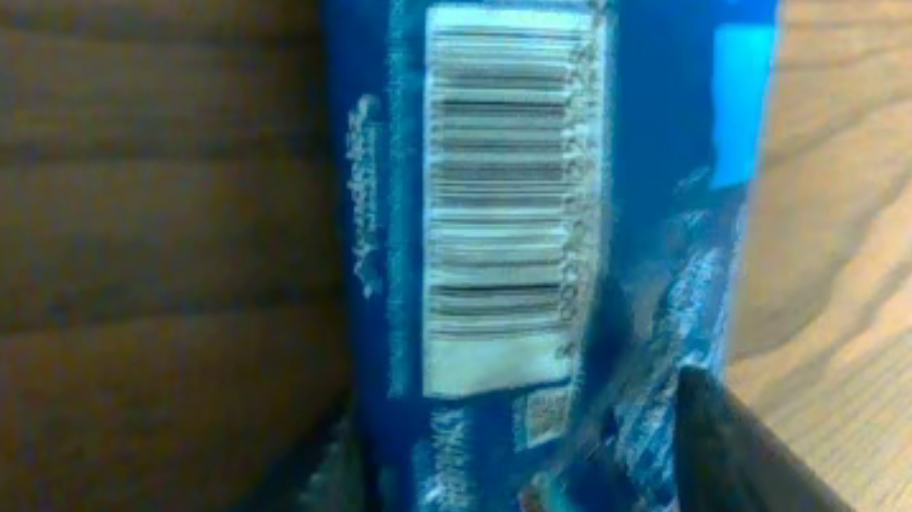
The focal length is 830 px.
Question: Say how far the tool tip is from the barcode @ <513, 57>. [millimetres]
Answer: About 47 mm.

